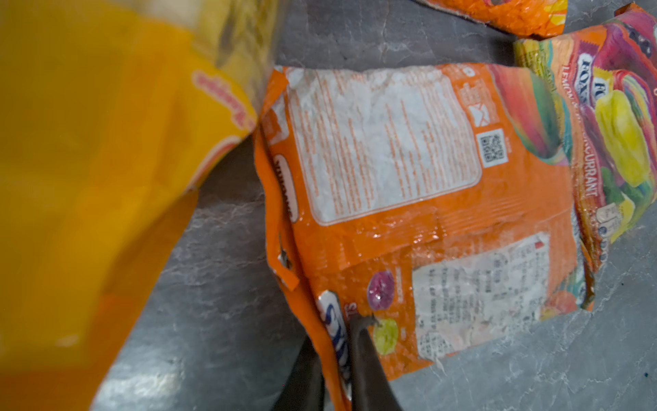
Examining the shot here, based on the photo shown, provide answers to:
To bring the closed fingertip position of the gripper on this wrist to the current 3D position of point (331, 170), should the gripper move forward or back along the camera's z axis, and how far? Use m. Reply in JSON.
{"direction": "back", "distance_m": 0.019}

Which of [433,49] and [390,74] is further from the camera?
[433,49]

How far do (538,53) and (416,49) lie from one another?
64 millimetres

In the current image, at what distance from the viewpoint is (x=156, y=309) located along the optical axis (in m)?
0.080

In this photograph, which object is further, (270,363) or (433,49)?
(433,49)

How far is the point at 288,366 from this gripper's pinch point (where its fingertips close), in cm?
2.4

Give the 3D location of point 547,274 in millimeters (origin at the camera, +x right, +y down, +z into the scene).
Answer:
(89, 31, 98)

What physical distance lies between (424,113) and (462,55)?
76 mm

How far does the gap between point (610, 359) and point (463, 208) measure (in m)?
0.214

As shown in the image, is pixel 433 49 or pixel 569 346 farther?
pixel 569 346

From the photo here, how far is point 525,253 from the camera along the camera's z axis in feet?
0.306

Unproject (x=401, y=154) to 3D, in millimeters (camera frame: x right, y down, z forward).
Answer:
(22, -14, 81)

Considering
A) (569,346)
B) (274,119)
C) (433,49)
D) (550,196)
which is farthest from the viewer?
(569,346)

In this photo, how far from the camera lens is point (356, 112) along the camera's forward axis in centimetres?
8.1

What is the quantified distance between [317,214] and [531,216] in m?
0.087

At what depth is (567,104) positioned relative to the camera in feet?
0.401

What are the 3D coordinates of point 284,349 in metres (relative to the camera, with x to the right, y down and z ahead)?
(-0.021, 0.058, 0.094)

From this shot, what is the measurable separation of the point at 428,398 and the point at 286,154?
132 mm

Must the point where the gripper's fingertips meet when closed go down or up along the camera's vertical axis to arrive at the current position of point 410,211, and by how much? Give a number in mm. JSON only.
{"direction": "up", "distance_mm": 46}

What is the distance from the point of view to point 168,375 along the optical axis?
0.081 m

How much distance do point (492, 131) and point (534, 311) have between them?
75mm

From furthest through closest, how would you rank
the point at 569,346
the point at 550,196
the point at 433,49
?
the point at 569,346
the point at 433,49
the point at 550,196

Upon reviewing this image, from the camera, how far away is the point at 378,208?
0.077m

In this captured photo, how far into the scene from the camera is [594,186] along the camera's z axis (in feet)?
0.403

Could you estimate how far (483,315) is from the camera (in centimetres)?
9.1

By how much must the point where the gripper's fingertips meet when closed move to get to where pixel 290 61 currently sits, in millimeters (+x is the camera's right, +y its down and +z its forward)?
(-19, -104, 4)

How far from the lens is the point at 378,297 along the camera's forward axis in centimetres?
7.9
